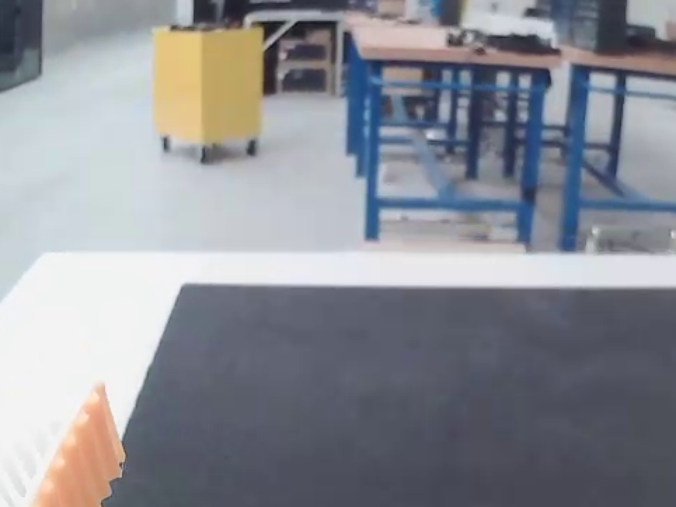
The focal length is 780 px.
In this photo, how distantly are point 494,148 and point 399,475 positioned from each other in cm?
421.1

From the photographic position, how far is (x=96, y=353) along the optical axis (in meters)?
0.814

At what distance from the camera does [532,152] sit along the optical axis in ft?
10.287

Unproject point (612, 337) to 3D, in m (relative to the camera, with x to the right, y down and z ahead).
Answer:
(0.322, 0.099, 0.868)

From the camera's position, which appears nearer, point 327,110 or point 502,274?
point 502,274

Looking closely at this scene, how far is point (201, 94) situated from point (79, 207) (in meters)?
1.066

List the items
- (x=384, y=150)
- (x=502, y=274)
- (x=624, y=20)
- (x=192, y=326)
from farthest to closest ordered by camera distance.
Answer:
(x=384, y=150)
(x=624, y=20)
(x=502, y=274)
(x=192, y=326)

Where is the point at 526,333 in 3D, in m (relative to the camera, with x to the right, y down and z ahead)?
(0.219, 0.093, 0.880)

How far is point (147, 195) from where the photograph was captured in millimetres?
3756

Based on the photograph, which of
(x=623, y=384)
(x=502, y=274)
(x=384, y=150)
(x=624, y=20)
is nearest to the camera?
(x=623, y=384)

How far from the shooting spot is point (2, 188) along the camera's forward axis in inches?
153.27

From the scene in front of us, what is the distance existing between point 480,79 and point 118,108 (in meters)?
3.602

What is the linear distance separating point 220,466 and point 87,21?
24.066 feet

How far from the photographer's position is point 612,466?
0.625 m

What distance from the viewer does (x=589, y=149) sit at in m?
4.555

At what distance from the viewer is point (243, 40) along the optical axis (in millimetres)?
4330

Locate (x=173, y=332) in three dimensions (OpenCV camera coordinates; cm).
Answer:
(-19.2, 8.9, 87.0)

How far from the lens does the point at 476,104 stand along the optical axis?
4030mm

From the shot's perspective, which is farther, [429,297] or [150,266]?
[150,266]

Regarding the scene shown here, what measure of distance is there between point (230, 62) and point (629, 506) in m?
4.065

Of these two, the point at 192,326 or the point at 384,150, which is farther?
the point at 384,150

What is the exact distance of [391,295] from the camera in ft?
3.212

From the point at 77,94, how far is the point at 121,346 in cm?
659.4
